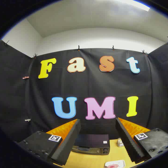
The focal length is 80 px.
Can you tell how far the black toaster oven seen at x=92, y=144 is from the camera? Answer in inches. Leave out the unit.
16.2
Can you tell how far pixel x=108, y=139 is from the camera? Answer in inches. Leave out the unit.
17.9
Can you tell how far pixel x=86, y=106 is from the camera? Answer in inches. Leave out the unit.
32.9
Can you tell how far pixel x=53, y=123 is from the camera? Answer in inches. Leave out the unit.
32.5
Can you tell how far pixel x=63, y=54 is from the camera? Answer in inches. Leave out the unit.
41.3
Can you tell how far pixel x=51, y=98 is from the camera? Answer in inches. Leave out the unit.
35.5
